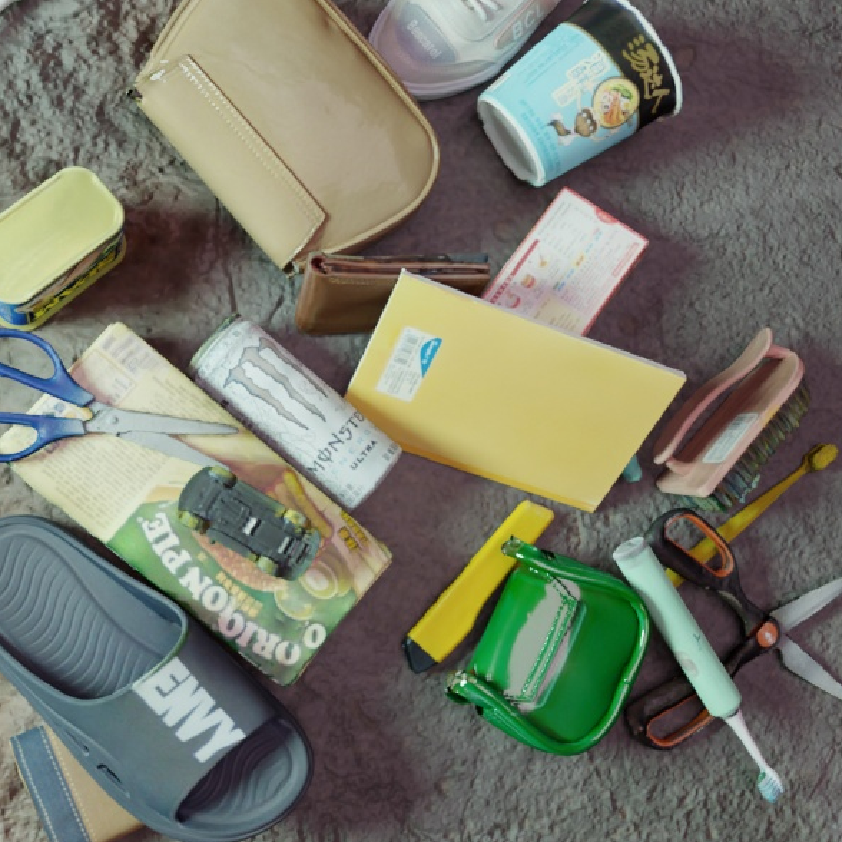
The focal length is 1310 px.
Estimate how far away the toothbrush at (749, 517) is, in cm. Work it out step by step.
Opposite edges: (670, 579), (835, 445)
Physical size across the line of sight ≈ 16.2 cm
Size in pixels = √((835 - 670)² + (579 - 445)²) = 213 px
Depth = focal length × physical size / size in pixels = 1310 × 16.2 / 213 = 99.6 cm
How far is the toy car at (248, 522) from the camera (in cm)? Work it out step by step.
Opposite edges: (185, 485), (312, 561)
Physical size across the line of sight ≈ 9.2 cm
Size in pixels = √((312 - 185)² + (561 - 485)²) = 148 px
Depth = focal length × physical size / size in pixels = 1310 × 9.2 / 148 = 81.4 cm
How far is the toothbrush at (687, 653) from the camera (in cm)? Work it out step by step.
Opposite edges: (624, 541), (782, 794)
Physical size across the line of sight ≈ 21.4 cm
Size in pixels = √((782 - 624)² + (794 - 541)²) = 298 px
Depth = focal length × physical size / size in pixels = 1310 × 21.4 / 298 = 94.1 cm
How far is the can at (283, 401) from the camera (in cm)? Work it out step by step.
Opposite edges: (208, 337), (380, 483)
Physical size across the line of sight ≈ 15.1 cm
Size in pixels = √((380 - 208)² + (483 - 337)²) = 226 px
Depth = focal length × physical size / size in pixels = 1310 × 15.1 / 226 = 87.5 cm
